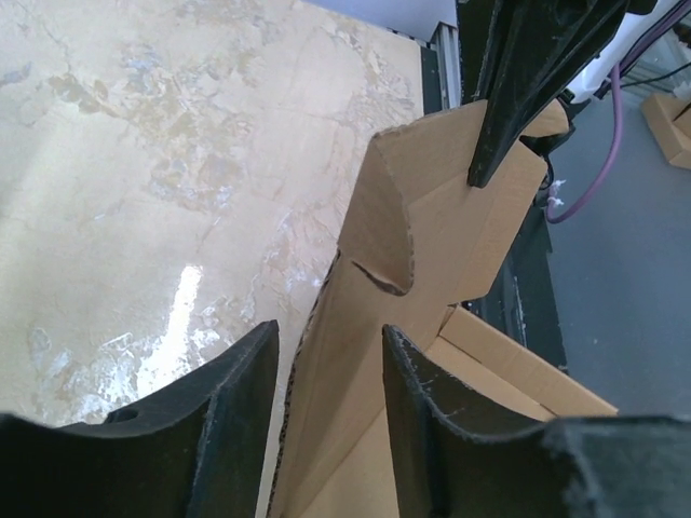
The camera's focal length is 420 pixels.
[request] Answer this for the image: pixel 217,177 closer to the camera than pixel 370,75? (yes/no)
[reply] yes
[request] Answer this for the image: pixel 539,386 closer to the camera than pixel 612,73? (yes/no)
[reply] yes
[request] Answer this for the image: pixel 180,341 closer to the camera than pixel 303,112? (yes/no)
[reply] yes
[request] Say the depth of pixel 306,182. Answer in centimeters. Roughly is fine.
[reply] roughly 46 cm
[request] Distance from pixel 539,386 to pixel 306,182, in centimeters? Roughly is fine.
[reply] roughly 30 cm
